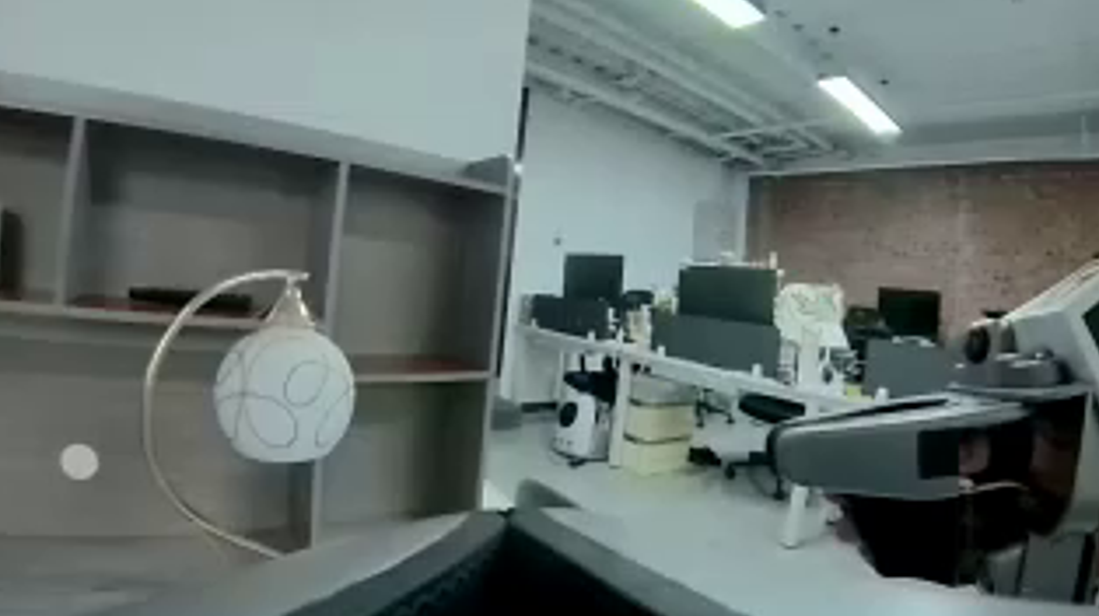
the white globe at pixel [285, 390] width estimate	126 millimeters
